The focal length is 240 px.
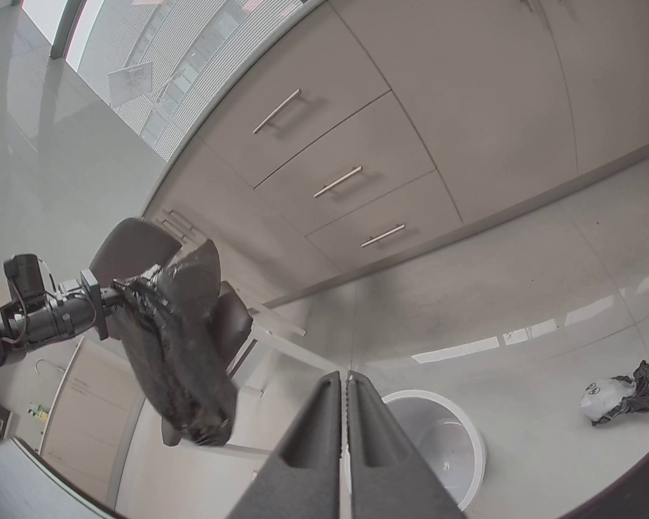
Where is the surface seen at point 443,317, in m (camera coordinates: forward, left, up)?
(0.650, -0.346, -0.172)

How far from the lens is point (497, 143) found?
1.455ft

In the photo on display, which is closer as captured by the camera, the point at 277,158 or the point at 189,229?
the point at 277,158

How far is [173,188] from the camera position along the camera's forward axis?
699mm

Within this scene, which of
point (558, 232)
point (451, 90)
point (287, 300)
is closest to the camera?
point (451, 90)

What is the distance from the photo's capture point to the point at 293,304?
1.198 metres

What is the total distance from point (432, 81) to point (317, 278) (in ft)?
2.447

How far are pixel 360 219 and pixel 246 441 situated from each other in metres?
0.977

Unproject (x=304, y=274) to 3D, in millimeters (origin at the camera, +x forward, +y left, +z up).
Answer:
(939, 77, -58)

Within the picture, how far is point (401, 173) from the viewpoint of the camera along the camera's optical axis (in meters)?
0.557

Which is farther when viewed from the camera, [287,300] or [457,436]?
[287,300]

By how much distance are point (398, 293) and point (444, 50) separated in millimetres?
710

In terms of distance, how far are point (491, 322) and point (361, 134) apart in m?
0.577

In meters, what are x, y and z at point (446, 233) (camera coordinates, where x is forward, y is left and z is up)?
(0.679, -0.372, 0.078)

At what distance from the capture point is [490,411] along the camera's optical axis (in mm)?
422

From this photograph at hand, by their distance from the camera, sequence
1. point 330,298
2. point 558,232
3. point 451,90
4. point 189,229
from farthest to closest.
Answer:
point 330,298, point 189,229, point 558,232, point 451,90

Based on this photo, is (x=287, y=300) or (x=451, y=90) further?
(x=287, y=300)

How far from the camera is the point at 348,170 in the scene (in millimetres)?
578

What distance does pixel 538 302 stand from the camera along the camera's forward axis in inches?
18.68

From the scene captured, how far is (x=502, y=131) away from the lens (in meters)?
0.419

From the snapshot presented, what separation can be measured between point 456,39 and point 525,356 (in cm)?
69.3

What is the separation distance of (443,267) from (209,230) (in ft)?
2.720

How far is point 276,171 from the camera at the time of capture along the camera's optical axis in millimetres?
607
